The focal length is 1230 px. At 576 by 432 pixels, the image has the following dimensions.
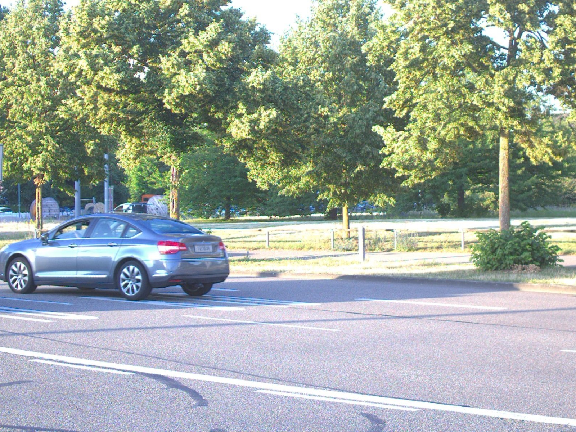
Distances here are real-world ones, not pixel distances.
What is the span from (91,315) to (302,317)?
9.81ft

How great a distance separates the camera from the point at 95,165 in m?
46.0

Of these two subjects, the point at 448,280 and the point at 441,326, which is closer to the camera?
the point at 441,326

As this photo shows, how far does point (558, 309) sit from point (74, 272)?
825cm

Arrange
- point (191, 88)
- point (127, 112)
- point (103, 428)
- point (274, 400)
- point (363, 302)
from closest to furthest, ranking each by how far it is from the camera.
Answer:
1. point (103, 428)
2. point (274, 400)
3. point (363, 302)
4. point (191, 88)
5. point (127, 112)

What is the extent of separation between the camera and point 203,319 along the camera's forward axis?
17.1 m

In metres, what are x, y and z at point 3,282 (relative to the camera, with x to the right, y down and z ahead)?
(-3.97, 0.92, 17.13)

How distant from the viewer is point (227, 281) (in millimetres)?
20370

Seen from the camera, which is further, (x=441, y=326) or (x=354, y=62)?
(x=354, y=62)

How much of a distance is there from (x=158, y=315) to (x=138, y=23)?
15809 millimetres

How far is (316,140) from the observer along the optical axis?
3348cm

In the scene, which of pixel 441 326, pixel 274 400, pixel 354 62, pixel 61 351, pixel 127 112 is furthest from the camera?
pixel 354 62

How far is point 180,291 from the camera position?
2030 cm

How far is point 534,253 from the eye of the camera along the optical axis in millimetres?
26644

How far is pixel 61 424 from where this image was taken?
8544mm

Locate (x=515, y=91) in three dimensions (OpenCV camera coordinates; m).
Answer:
(4.60, -2.50, 25.04)

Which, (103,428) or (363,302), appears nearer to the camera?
(103,428)

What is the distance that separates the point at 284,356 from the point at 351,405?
3122mm

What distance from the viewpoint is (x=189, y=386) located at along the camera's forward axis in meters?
10.4

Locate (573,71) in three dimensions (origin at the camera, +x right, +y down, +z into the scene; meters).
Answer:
(5.84, -2.95, 25.38)

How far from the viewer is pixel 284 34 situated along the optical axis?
111 ft

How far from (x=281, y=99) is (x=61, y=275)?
12.8 m

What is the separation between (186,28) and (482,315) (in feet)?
54.7
